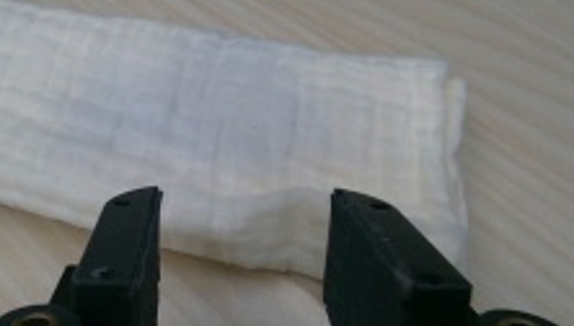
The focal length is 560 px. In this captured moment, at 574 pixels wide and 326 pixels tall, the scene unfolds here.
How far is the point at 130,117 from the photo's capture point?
169 millimetres

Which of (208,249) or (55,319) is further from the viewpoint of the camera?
(208,249)

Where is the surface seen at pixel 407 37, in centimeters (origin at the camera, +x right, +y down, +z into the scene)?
(4.0, -4.2, 20.4)

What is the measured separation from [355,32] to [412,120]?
0.040 metres

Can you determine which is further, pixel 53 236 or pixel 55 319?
pixel 53 236

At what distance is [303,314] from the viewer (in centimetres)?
14.1

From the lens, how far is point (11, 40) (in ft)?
0.594

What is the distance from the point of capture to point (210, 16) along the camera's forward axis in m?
0.199

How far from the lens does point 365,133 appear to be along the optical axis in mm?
177

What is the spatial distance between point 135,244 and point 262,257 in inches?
2.89

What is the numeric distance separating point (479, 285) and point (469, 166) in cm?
3.8

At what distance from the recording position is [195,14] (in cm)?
19.8

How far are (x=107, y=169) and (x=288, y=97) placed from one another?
61 millimetres

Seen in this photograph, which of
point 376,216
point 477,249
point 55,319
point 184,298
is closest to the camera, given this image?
point 55,319

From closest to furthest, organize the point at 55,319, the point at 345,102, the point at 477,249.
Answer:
the point at 55,319, the point at 477,249, the point at 345,102

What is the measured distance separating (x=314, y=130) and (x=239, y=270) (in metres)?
0.052

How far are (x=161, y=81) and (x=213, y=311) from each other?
0.079m

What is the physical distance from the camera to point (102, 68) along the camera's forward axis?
179 millimetres

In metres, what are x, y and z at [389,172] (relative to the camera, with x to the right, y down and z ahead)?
(0.028, 0.003, 0.169)

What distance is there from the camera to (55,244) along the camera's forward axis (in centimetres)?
14.2

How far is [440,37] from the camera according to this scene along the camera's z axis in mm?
205

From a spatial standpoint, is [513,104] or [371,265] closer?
[371,265]

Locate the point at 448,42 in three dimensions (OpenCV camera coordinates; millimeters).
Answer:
(53, -40, 204)
